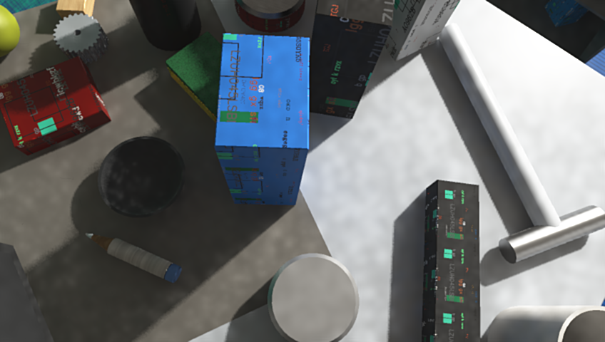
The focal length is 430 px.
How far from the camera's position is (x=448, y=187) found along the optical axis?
436mm

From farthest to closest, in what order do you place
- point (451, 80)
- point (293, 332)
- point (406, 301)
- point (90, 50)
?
point (451, 80)
point (90, 50)
point (406, 301)
point (293, 332)

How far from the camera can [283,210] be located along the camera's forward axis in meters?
0.453

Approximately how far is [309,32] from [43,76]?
0.296 m

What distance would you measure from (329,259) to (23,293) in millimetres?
247

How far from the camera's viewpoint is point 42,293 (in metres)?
0.413

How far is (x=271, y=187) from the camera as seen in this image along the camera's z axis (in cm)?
38.9

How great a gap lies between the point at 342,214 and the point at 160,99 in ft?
0.780

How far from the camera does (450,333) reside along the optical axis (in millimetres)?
394

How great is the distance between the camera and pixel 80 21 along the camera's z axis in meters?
0.477

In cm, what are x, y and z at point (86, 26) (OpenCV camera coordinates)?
(-23.8, -16.0, 47.6)

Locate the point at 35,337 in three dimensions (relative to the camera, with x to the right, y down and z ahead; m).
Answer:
(-0.186, 0.116, 0.300)

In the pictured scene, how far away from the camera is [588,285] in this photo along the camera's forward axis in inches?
17.79

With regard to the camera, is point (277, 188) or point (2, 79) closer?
point (277, 188)

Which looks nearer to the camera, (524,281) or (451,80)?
(524,281)

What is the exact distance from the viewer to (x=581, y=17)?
4.148ft

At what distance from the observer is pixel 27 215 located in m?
0.434

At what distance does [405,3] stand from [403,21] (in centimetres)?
2.1

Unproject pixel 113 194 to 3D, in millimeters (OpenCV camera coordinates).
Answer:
(-190, 23, 433)

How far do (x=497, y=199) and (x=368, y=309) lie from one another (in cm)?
18.8

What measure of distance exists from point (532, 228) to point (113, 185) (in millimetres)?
432

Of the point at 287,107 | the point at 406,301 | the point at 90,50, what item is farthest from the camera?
the point at 90,50
